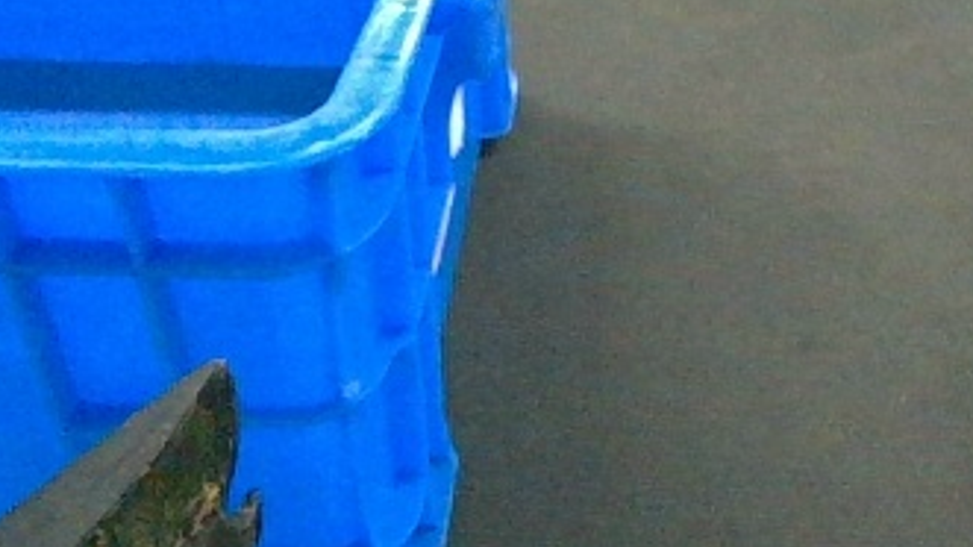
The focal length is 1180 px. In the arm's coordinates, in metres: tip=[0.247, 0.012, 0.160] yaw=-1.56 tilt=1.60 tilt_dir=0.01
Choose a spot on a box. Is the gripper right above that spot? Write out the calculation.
Box: pixel (39, 286)
Where the gripper would land: below the image
Gap right in the image: about -0.132 m
Gap up in the image: about 0.122 m
Image right, in the arm's axes = (cos(yaw), sin(yaw)) = (cos(-1.56), sin(-1.56)) = (0.011, -1.000)
Image up, in the arm's axes = (-sin(yaw), cos(yaw)) = (1.000, 0.011)
Move = gap right * image right + gap up * image up = -0.132 * (0.011, -1.000) + 0.122 * (1.000, 0.011) = (0.121, 0.133) m
Target = tip + move = (0.247, 0.012) + (0.121, 0.133) = (0.368, 0.145) m
Distance to move = sqrt(0.121^2 + 0.133^2) = 0.180 m
Lined up (within 0.02 m)? 0.180 >= 0.02, so no
